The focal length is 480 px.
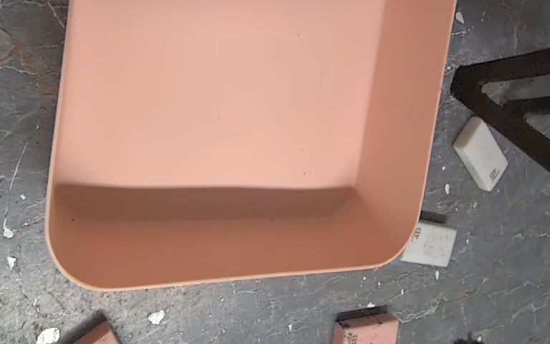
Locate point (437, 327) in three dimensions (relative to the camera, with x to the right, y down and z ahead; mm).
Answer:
(107, 97, 363)

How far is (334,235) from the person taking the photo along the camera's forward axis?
0.857 ft

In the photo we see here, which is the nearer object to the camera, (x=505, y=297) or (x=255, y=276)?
(x=255, y=276)

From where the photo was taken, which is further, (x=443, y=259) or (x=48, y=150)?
(x=443, y=259)

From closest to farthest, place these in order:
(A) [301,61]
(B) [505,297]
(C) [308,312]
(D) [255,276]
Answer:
(D) [255,276] < (A) [301,61] < (C) [308,312] < (B) [505,297]

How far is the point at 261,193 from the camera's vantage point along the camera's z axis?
0.252 metres

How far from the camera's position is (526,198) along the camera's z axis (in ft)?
1.264

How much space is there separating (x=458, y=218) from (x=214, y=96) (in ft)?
0.666

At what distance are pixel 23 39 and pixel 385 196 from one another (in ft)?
0.627

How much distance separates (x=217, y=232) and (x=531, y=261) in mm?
284

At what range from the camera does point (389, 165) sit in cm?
26.5

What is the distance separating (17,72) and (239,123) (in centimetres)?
10.3

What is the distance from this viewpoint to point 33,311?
20.6 centimetres

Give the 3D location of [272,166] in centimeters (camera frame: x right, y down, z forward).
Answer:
(-0.3, -0.4, 25.2)

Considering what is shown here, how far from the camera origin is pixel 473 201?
13.83 inches

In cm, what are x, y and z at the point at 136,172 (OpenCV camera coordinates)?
(-6.4, -0.1, 21.3)

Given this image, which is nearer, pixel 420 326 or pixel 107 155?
pixel 107 155

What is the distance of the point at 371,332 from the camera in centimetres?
31.3

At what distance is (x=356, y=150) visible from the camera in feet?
0.914

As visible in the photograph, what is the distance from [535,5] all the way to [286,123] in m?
0.214

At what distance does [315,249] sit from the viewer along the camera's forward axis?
0.246 metres

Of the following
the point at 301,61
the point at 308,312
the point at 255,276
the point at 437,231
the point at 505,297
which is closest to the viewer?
the point at 255,276

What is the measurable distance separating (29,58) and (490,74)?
213 millimetres
